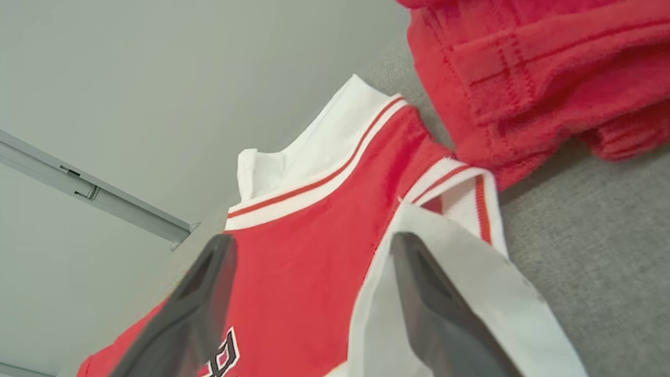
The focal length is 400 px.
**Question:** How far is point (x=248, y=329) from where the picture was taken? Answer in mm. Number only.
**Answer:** 197

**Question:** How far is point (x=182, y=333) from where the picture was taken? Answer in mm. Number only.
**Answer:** 72

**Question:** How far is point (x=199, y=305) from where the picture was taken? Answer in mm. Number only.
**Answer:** 78

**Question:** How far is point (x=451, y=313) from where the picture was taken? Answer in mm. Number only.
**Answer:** 78

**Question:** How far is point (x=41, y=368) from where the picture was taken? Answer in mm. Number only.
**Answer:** 1130

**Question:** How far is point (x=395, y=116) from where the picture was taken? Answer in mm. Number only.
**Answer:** 192

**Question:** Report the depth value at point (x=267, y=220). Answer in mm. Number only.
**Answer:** 227

